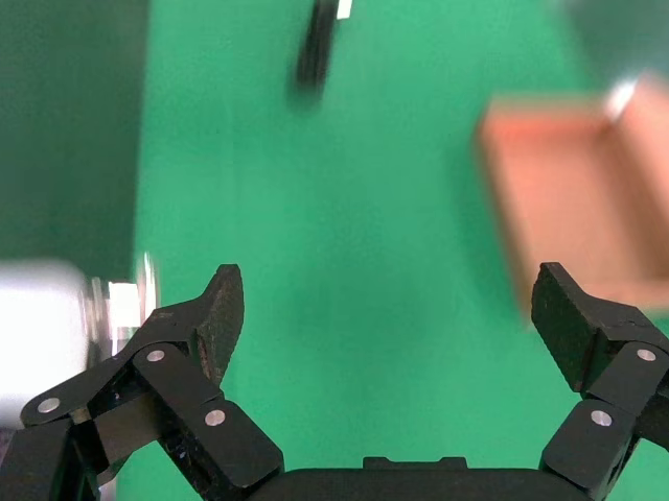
Question: What's the distance to the box located at x=595, y=208 from the camera position, in centimetres? Roughly is fine. Leave out the unit.
Answer: 50

Question: Which of the spot at pixel x=619, y=277 and the spot at pixel x=475, y=62 is at the front, depth-wise?
Answer: spot at pixel x=619, y=277

Question: Report the depth value at the spot at pixel x=165, y=241. [centimetres] Roughly is fine. Leave out the unit.
Answer: 47

